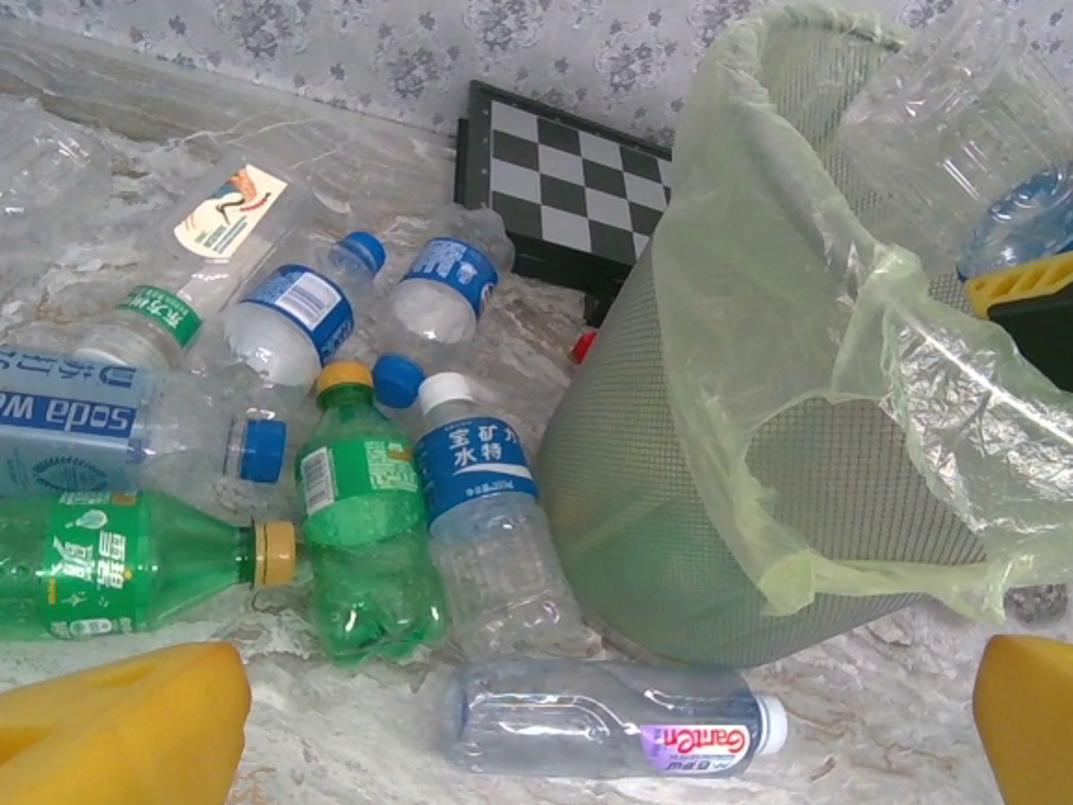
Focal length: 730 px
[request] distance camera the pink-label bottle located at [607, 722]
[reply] around 34.2cm
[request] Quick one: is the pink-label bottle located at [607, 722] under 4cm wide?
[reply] no
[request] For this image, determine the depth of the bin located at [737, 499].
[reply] around 27.9cm
